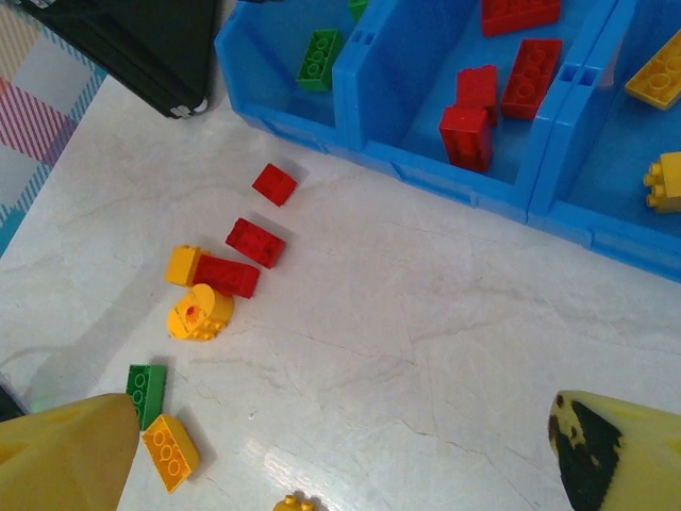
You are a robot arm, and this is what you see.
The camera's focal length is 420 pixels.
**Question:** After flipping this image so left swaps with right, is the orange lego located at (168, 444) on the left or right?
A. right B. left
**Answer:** A

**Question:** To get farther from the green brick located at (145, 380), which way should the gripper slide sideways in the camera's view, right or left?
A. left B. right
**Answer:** B

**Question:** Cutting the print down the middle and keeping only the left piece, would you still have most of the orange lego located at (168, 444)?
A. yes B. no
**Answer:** A

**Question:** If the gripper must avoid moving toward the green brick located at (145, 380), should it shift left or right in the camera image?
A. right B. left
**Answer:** A

